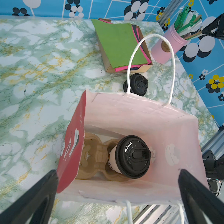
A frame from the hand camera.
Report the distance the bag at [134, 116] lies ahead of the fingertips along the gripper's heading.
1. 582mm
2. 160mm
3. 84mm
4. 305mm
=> 2.
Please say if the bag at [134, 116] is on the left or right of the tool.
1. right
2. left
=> 1.
